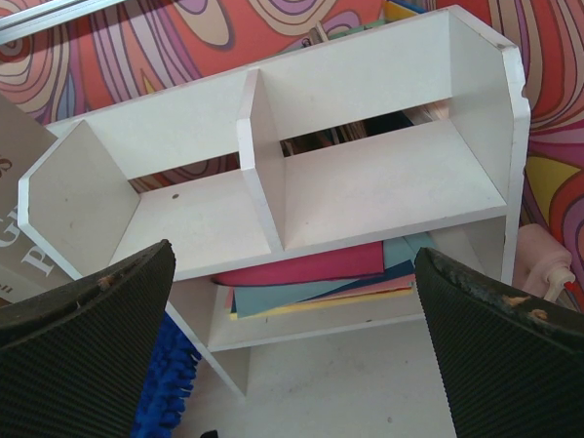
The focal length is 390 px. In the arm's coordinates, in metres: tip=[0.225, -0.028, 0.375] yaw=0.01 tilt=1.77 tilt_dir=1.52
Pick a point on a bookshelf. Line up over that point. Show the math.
Bookshelf: at (443, 177)
Going straight down, the gripper lands at: (357, 405)
Offset right in the image ≈ 0.102 m
Offset up in the image ≈ 0.183 m
Image right, in the arm's axes = (cos(yaw), sin(yaw)) = (cos(0.01), sin(0.01)) = (1.000, 0.010)
Image up, in the arm's axes = (-sin(yaw), cos(yaw)) = (-0.010, 1.000)
Move = offset right × image right + offset up × image up = 0.102 × (1.000, 0.010) + 0.183 × (-0.010, 1.000) = (0.100, 0.184) m
New position = tip + move = (0.225, -0.028) + (0.100, 0.184) = (0.325, 0.156) m
Length of the move = √(0.100² + 0.184²) = 0.209 m
Already lined up (within 0.02 m)? 0.209 ≥ 0.02, so no
